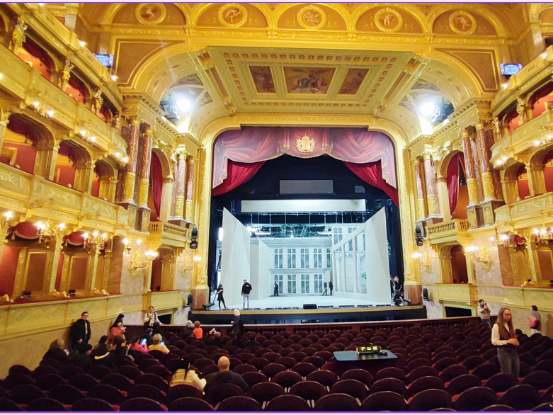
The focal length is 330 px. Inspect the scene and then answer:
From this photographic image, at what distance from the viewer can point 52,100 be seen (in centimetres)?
988

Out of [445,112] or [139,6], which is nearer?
[139,6]

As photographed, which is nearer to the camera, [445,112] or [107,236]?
[107,236]

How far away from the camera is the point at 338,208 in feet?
65.6

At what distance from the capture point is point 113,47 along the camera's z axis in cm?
1405

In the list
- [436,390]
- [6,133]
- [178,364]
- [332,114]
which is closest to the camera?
[436,390]

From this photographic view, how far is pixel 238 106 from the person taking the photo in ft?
60.4

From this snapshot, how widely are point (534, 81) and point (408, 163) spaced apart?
7249mm

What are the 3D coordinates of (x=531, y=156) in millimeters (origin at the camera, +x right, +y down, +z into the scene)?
(9540, -1897, 11520)

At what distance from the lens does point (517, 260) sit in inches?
466

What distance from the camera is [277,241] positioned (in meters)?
30.4

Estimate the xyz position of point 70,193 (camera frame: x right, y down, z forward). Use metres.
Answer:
(-5.90, -0.40, 10.20)

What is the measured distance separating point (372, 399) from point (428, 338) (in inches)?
226

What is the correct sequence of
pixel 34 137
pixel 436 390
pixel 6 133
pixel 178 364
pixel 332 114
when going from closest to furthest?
pixel 436 390
pixel 178 364
pixel 34 137
pixel 6 133
pixel 332 114

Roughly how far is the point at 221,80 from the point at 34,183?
9.57m

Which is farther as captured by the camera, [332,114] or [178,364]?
[332,114]

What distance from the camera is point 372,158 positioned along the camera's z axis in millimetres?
18612

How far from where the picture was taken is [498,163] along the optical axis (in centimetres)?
1202

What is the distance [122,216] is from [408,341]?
33.3ft

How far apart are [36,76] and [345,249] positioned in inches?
823

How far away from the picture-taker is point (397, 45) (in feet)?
44.8

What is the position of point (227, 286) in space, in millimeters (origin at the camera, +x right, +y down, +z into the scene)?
(-2384, 3957, 16905)

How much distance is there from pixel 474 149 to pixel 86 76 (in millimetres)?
15353
